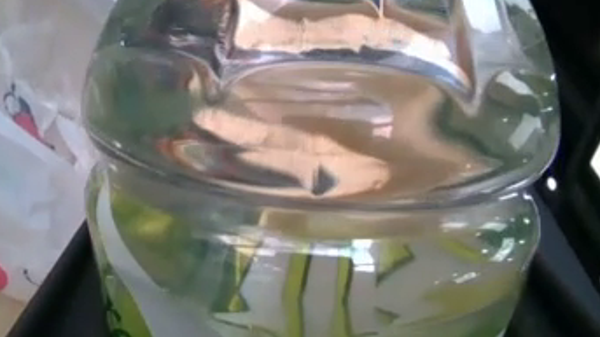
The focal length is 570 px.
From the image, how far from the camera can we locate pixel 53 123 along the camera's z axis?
0.355 m

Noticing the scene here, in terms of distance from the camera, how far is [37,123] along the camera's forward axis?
33.5cm

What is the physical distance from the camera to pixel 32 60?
35.2 cm

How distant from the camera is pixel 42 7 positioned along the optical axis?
374mm

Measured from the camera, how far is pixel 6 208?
0.199 m

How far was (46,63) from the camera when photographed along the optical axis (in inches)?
14.52
